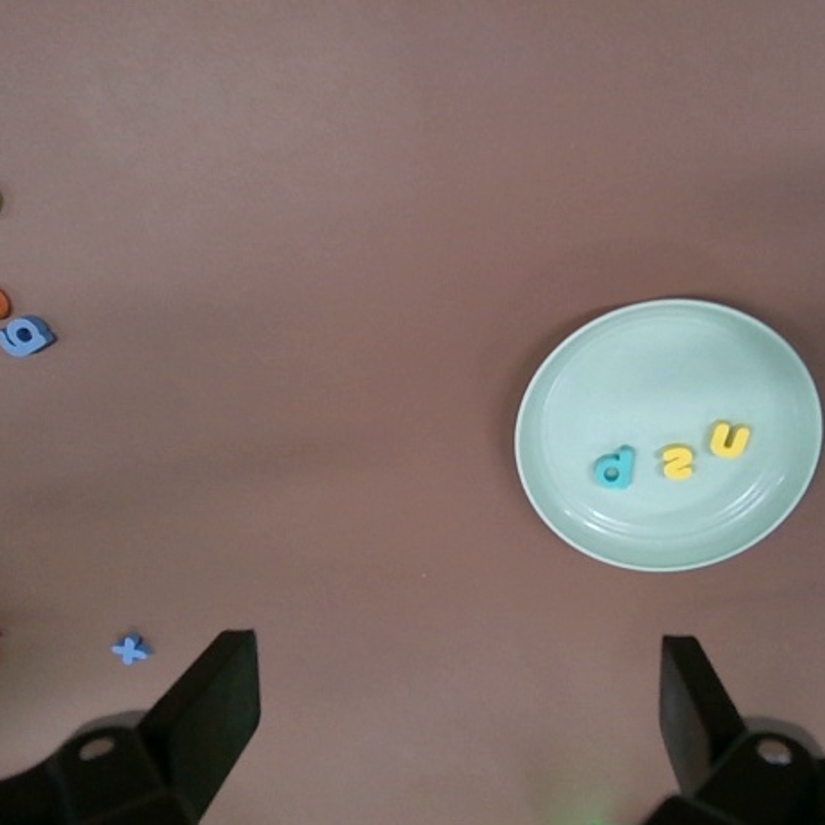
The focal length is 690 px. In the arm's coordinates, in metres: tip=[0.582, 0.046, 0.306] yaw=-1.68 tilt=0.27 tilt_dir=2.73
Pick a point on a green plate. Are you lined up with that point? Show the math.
Green plate: pixel (643, 383)
Spot straight below the gripper: (528, 317)
Gap right in the image ≈ 0.076 m
Gap up in the image ≈ -0.043 m
Image right, in the arm's axes = (cos(yaw), sin(yaw)) = (cos(-1.68), sin(-1.68)) = (-0.109, -0.994)
Image up, in the arm's axes = (-sin(yaw), cos(yaw)) = (0.994, -0.109)
Move = gap right × image right + gap up × image up = 0.076 × (-0.109, -0.994) + (-0.043) × (0.994, -0.109) = (-0.051, -0.071) m
New position = tip + move = (0.582, 0.046) + (-0.051, -0.071) = (0.531, -0.025) m
Length of the move = √((-0.051)² + (-0.071)²) = 0.087 m
Lined up (within 0.02 m)? 0.087 ≥ 0.02, so no
